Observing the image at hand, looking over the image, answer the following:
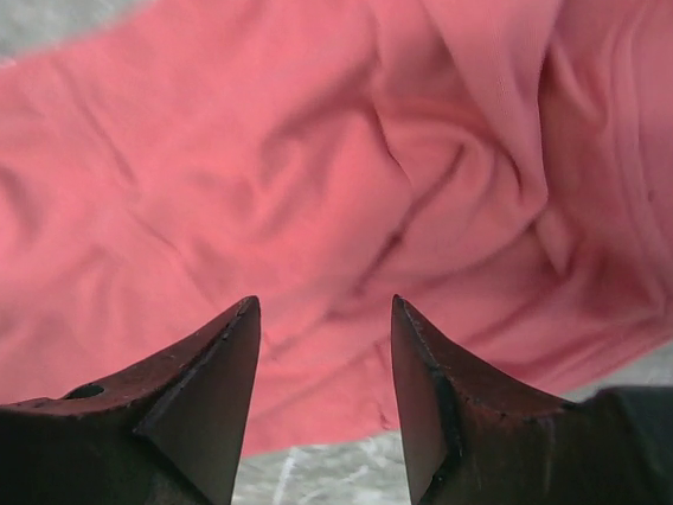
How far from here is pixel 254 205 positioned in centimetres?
22.0

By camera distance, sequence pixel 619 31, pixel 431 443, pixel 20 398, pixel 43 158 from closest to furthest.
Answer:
pixel 431 443
pixel 619 31
pixel 43 158
pixel 20 398

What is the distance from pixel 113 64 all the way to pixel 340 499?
0.827 ft

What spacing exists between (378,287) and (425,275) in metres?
0.023

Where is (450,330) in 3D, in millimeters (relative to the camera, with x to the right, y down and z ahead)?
(54, 37, 220)

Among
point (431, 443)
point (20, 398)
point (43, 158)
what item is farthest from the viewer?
point (20, 398)

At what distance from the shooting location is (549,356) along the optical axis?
210 mm

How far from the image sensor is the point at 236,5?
213 millimetres

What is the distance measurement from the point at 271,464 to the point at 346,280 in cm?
11.7

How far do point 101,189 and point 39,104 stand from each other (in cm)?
5.4

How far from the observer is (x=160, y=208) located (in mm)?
229

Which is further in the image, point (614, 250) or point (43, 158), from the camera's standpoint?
point (43, 158)

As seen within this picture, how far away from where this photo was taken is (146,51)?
0.225m

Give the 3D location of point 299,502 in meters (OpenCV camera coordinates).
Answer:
(-0.020, 0.137, 0.254)

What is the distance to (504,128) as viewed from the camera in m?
0.186

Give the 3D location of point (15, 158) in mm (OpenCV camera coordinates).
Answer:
(-160, -47, 231)

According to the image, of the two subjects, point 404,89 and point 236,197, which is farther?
point 236,197

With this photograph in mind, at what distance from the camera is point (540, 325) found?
0.212m

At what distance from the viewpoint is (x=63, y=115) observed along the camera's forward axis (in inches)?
9.28

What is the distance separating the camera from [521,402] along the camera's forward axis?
0.228 feet

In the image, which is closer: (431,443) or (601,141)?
(431,443)

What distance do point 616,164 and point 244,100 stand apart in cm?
16.5

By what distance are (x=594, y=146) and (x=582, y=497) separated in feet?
0.614
